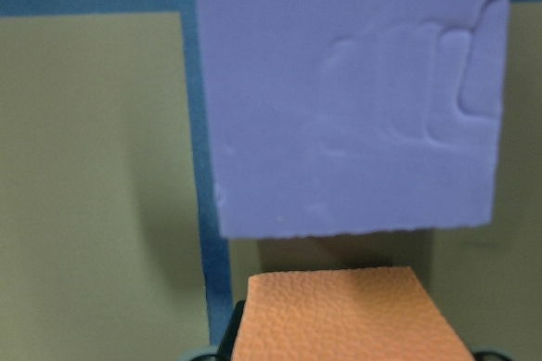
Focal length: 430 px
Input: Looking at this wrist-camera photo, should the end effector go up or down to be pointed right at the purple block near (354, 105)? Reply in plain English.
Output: Up, toward the purple block near (354, 105).
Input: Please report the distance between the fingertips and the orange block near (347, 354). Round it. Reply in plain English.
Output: The orange block near (347, 354) is 5 centimetres away.
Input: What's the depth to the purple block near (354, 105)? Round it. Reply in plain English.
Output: The purple block near (354, 105) sits about 9 centimetres away.
